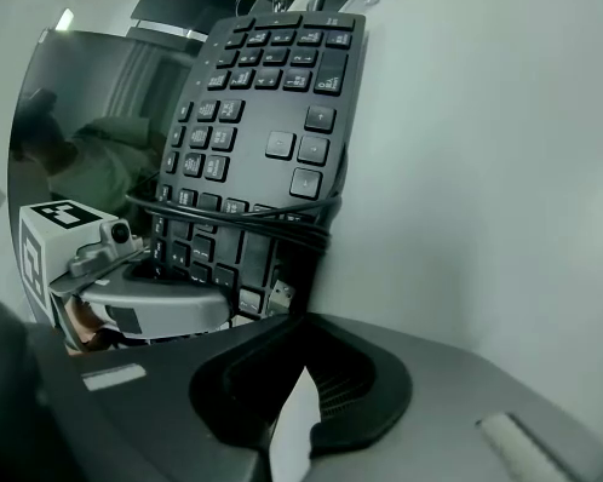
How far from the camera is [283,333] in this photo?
0.298 feet

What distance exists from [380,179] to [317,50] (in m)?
0.09

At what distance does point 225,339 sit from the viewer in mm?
75

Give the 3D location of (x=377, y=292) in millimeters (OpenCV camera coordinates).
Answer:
(34, 24, 80)

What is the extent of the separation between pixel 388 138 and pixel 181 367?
0.12 m

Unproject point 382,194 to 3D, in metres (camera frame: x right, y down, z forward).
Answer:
(0.036, -0.021, 0.076)

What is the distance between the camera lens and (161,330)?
8.5cm

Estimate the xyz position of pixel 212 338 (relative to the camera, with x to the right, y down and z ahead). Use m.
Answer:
(-0.040, 0.044, 0.074)

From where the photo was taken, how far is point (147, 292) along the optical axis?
9.0 cm

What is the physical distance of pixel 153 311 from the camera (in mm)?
84

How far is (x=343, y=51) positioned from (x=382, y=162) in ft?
0.24

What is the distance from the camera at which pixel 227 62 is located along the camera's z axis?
90 millimetres

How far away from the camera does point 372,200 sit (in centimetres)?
7.9

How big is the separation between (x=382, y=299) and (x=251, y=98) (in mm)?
134

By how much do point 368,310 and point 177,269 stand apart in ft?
0.45

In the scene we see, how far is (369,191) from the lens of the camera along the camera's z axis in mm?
79

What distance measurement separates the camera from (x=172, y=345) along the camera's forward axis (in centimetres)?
6.2
